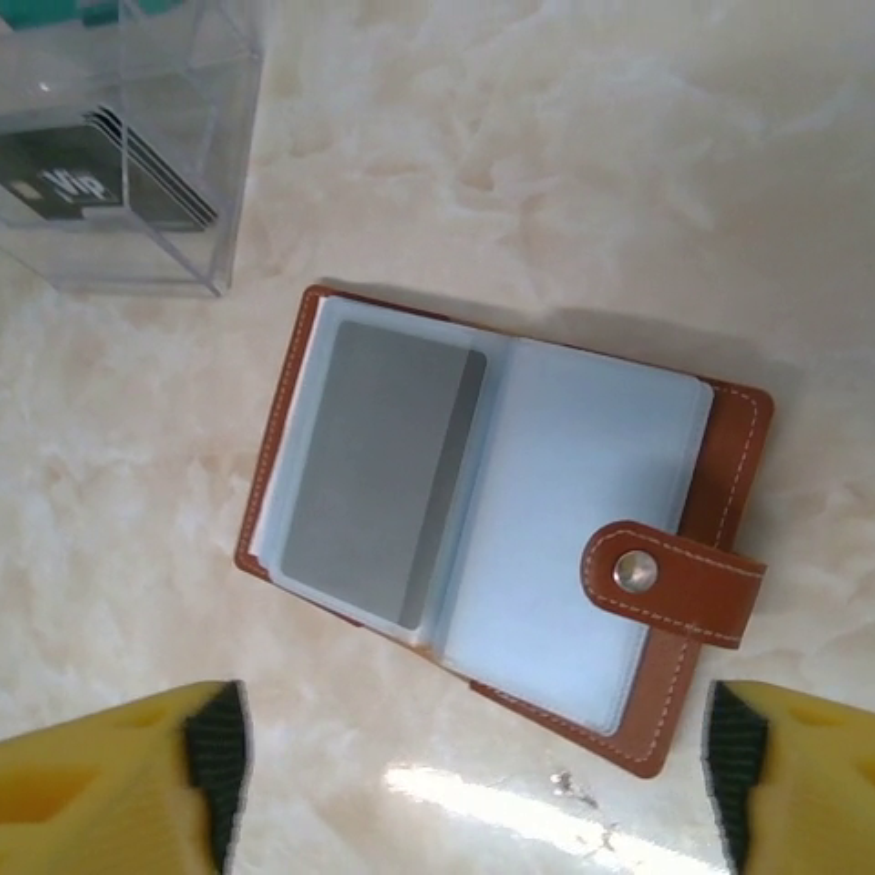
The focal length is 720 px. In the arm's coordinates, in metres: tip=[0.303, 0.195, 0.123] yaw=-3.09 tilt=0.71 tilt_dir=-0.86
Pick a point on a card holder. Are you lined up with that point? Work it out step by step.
Card holder: pixel (451, 469)
Where the gripper would land if lowered straight down: (640, 627)
Offset right in the image ≈ -0.060 m
Offset up in the image ≈ 0.039 m
Image right, in the arm's axes = (cos(yaw), sin(yaw)) = (cos(-3.09), sin(-3.09)) = (-0.999, -0.052)
Image up, in the arm's axes = (-sin(yaw), cos(yaw)) = (0.052, -0.999)
Move = offset right × image right + offset up × image up = -0.060 × (-0.999, -0.052) + 0.039 × (0.052, -0.999) = (0.062, -0.036) m
Target = tip + move = (0.303, 0.195) + (0.062, -0.036) = (0.365, 0.159) m
Length of the move = √(0.062² + (-0.036)²) = 0.072 m
Lined up (within 0.02 m)? 0.072 ≥ 0.02, so no
